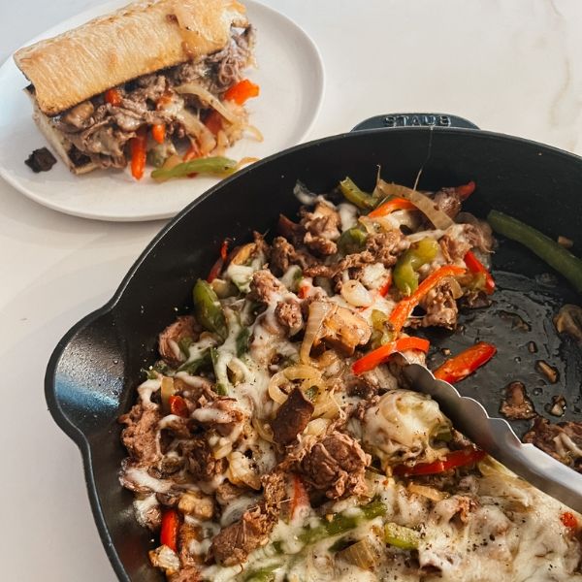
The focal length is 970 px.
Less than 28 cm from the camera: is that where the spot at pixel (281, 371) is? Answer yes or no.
No
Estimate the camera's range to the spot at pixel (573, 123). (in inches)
23.4 in
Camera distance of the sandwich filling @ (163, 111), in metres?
0.576 m
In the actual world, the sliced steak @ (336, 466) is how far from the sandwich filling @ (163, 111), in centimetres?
25.8 cm
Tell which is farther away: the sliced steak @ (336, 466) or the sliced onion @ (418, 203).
The sliced onion
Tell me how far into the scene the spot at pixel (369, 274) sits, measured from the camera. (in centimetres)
49.5 cm
